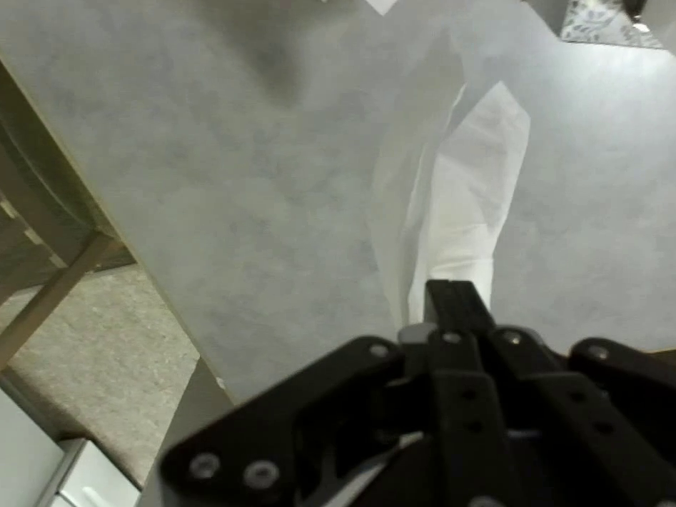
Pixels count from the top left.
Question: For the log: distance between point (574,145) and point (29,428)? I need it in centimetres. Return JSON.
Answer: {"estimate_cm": 242.0}

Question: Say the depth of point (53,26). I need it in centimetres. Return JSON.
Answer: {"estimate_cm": 50.9}

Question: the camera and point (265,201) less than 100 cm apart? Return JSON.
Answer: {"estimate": true}

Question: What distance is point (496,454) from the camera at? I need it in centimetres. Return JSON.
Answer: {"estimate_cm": 8.0}

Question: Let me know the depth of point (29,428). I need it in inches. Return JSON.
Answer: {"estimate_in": 87.1}

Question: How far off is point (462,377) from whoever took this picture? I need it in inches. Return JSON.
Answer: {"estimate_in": 4.0}

